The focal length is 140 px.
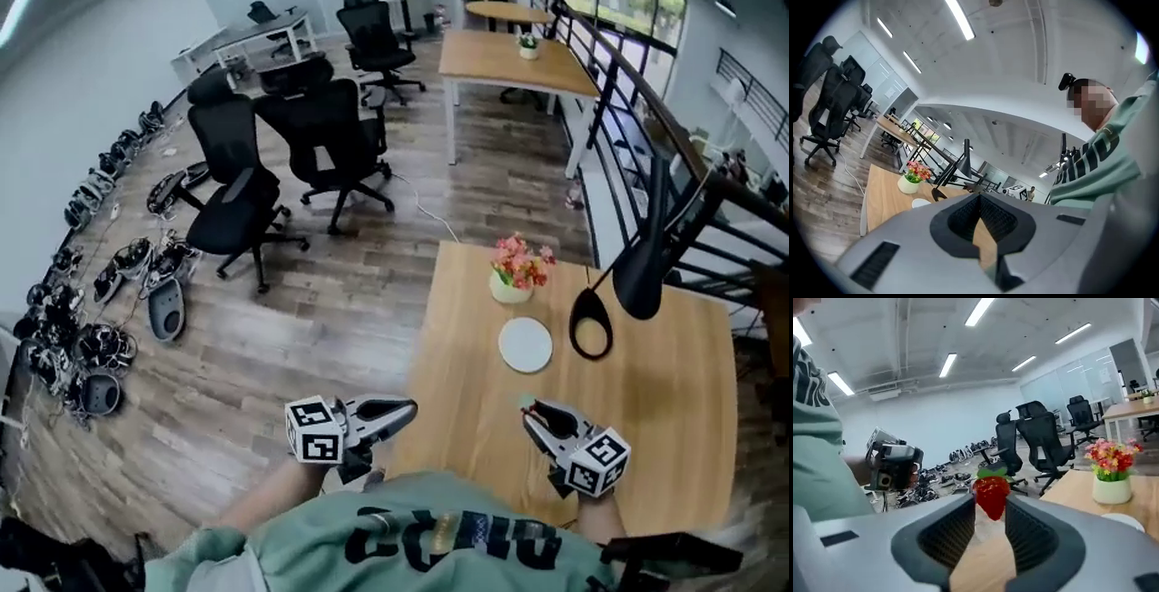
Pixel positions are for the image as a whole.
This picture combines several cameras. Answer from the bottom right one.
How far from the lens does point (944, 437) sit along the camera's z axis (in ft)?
16.155

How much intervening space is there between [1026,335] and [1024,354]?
4.134ft

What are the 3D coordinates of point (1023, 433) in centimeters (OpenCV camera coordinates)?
(56.8, -12.7, 158.4)

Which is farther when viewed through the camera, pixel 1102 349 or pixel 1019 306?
pixel 1102 349

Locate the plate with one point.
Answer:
(1123, 519)

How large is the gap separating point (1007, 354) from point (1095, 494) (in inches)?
244.81

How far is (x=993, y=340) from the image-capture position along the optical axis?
374.3cm

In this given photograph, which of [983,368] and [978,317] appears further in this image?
[983,368]

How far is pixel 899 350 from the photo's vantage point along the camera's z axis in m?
2.864

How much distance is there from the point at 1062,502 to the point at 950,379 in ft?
16.517

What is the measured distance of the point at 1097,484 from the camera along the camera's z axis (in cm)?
33.0

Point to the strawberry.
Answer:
[991,495]

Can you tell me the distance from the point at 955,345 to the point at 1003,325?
5.009ft

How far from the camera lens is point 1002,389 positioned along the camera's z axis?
5922 millimetres

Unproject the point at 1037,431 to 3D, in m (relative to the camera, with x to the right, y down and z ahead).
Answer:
(0.677, -0.143, 1.407)

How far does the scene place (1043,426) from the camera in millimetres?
1328

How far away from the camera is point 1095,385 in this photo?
3.327 metres

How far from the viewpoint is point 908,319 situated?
1824 mm
